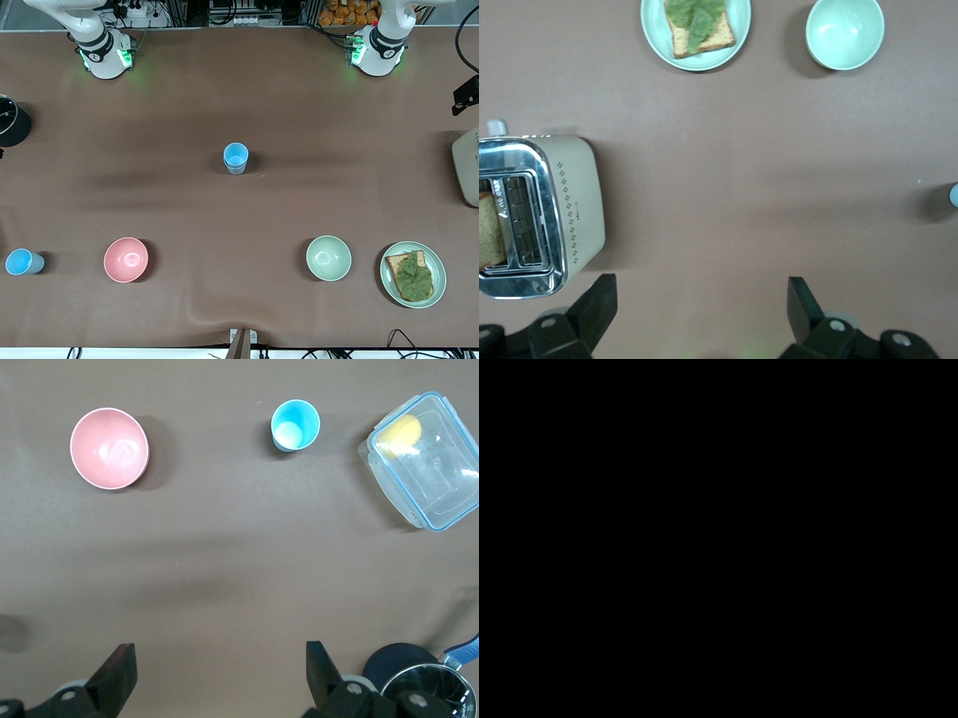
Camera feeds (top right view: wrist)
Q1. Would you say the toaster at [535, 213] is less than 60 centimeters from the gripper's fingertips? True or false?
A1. True

